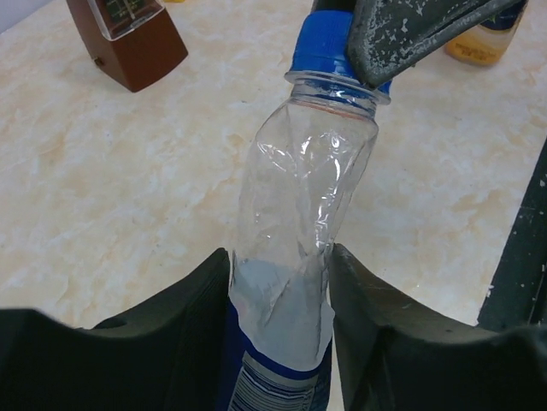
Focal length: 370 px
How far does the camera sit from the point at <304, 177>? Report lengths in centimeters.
11.4 centimeters.
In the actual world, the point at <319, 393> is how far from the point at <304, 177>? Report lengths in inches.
3.0 inches.
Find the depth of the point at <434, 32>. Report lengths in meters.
0.095 meters.
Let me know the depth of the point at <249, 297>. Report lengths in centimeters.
12.5 centimeters.
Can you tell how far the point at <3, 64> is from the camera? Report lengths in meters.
0.506 meters.
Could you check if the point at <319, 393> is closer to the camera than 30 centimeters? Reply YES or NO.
YES.
